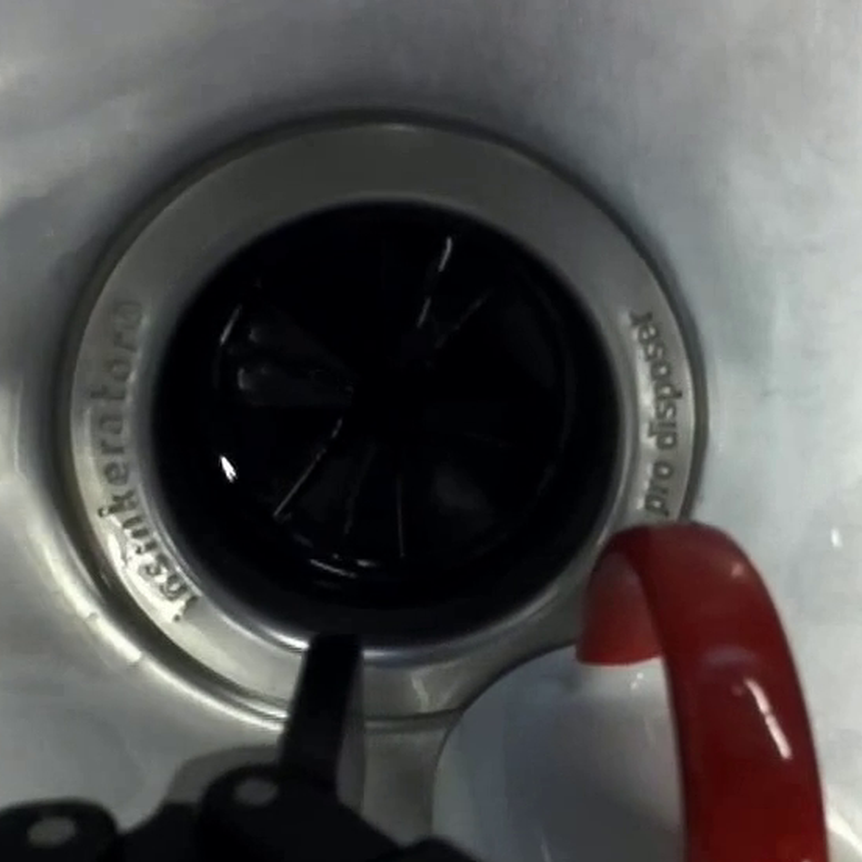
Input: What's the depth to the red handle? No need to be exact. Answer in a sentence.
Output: Relative to the camera, the red handle sits at a depth of 151 mm.
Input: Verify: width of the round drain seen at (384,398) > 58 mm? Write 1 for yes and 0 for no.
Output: 1
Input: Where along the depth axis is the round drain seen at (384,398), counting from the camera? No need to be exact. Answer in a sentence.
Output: In camera coordinates, the round drain seen at (384,398) has a depth of 226 mm.
